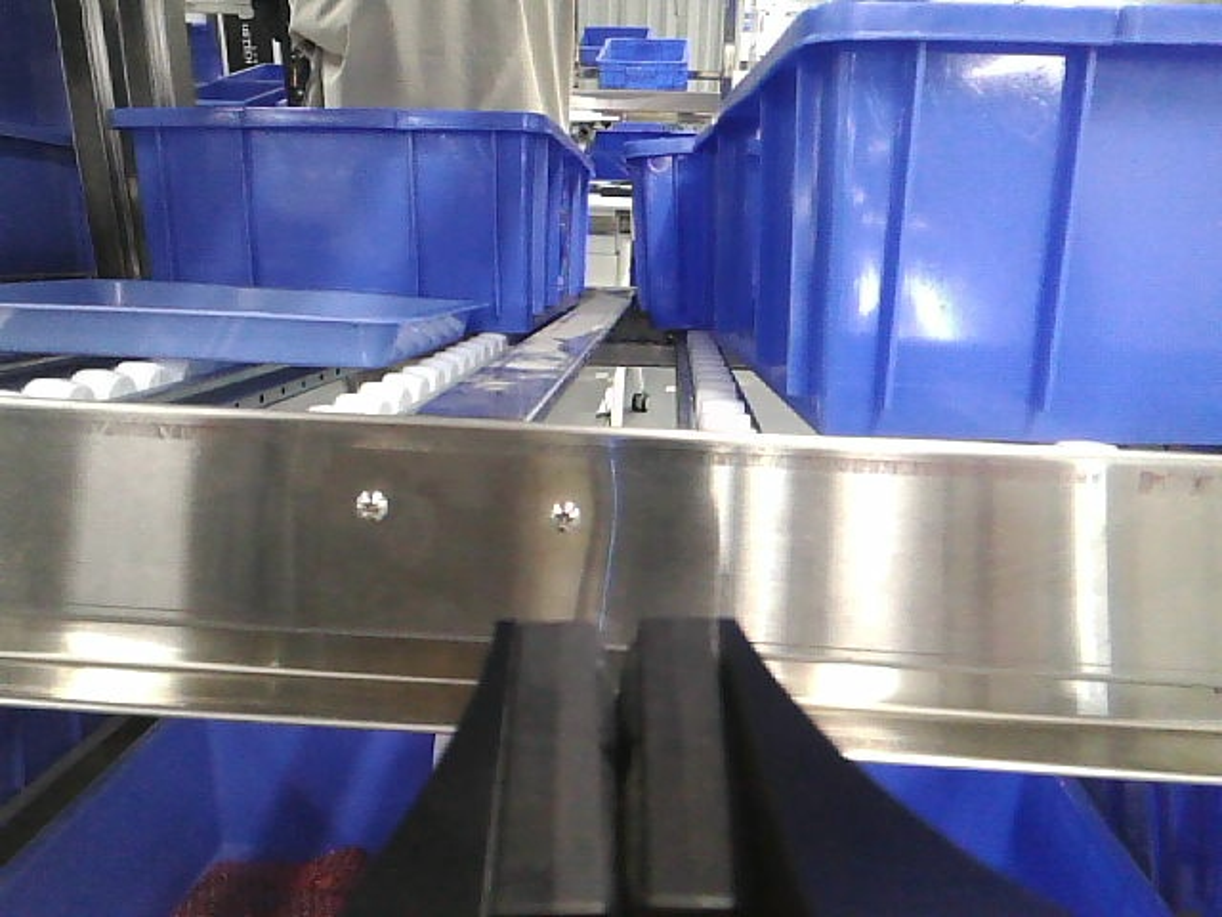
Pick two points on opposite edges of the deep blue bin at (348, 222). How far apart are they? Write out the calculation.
Actual span ~ 13.5 cm
Edge pixels: (347, 288), (352, 109)
Span in the image = sqrt((352 - 347)**2 + (288 - 109)**2) = 179 px
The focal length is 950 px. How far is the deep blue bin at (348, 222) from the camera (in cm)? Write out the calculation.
Depth = focal length * actual span / span in the image = 950 * 13.5 / 179 = 71.6 cm
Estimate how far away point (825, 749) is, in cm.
8.7
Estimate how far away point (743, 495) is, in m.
0.28
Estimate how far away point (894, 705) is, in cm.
28.7
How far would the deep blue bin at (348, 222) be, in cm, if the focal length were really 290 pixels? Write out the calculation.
Depth = focal length * actual span / span in the image = 290 * 13.5 / 179 = 21.9 cm
